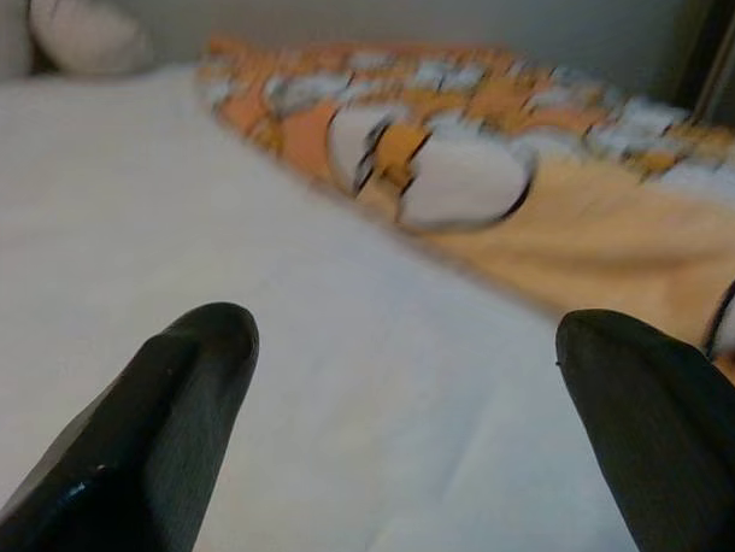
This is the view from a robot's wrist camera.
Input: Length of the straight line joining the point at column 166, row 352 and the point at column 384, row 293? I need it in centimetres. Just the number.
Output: 32.6
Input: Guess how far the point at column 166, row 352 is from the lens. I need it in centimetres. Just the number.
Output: 7.4
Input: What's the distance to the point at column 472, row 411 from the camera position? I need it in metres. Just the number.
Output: 0.303
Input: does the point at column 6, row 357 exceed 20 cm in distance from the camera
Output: yes
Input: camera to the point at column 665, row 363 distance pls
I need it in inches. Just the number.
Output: 2.9
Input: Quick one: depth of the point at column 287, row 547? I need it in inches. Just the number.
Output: 9.6
